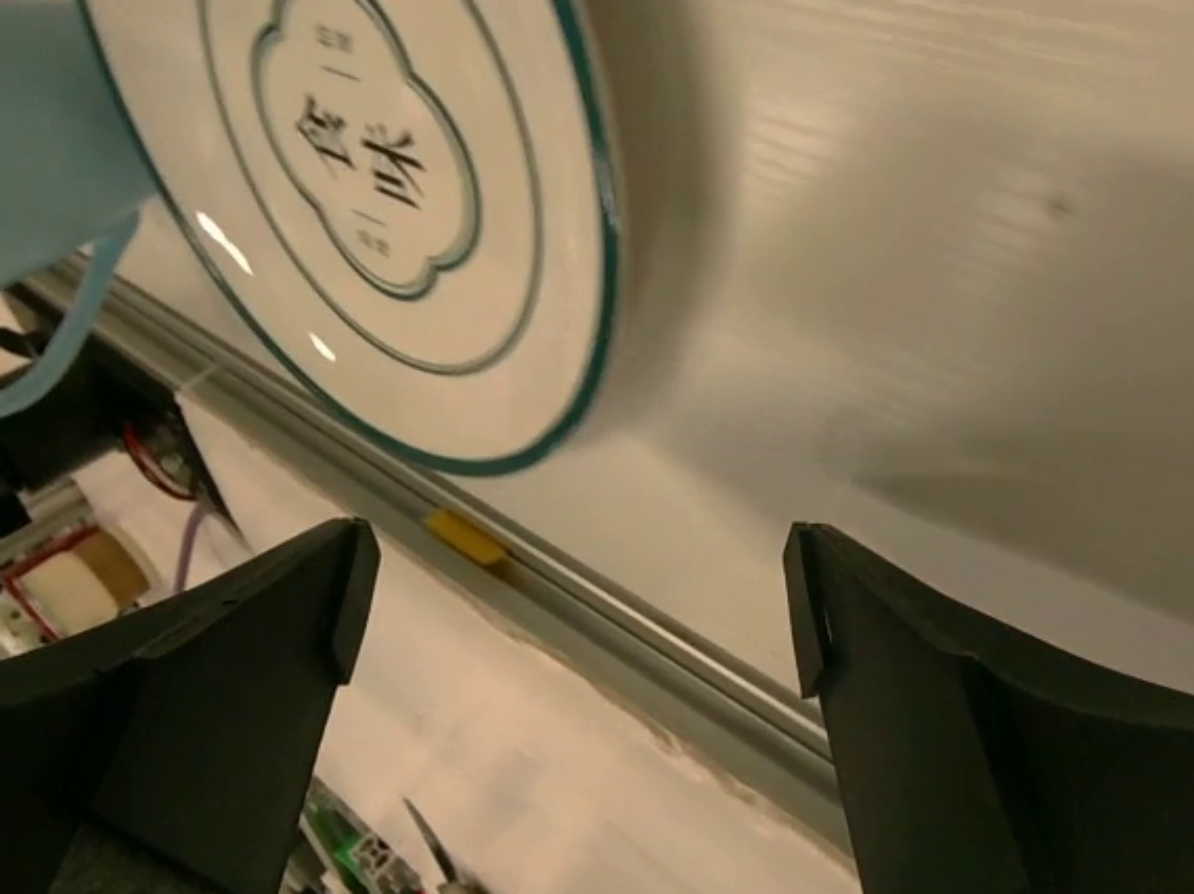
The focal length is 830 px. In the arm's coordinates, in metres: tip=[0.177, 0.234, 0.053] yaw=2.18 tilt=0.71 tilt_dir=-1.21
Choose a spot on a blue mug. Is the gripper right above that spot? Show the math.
Blue mug: at (34, 168)
Where the gripper would land: (707, 429)
Gap right in the picture ≈ -0.204 m
Gap up in the picture ≈ 0.018 m
Picture right, in the arm's axes = (cos(yaw), sin(yaw)) = (cos(2.18), sin(2.18)) = (-0.572, 0.820)
Picture up, in the arm's axes = (-sin(yaw), cos(yaw)) = (-0.820, -0.572)
Move = gap right × picture right + gap up × picture up = -0.204 × (-0.572, 0.820) + 0.018 × (-0.820, -0.572) = (0.102, -0.178) m
Goal = tip + move = (0.177, 0.234) + (0.102, -0.178) = (0.279, 0.056) m
Length of the move = √(0.102² + (-0.178)²) = 0.205 m
Lined up (within 0.02 m)? 0.205 ≥ 0.02, so no
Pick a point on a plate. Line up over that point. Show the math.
Plate: at (369, 120)
Where the gripper would land: (707, 429)
Gap right in the picture ≈ -0.092 m
Gap up in the picture ≈ 0.046 m
Picture right, in the arm's axes = (cos(yaw), sin(yaw)) = (cos(2.18), sin(2.18)) = (-0.572, 0.820)
Picture up, in the arm's axes = (-sin(yaw), cos(yaw)) = (-0.820, -0.572)
Move = gap right × picture right + gap up × picture up = -0.092 × (-0.572, 0.820) + 0.046 × (-0.820, -0.572) = (0.015, -0.102) m
Goal = tip + move = (0.177, 0.234) + (0.015, -0.102) = (0.192, 0.132) m
Length of the move = √(0.015² + (-0.102)²) = 0.103 m
Lined up before moving (within 0.02 m)? 0.103 ≥ 0.02, so no
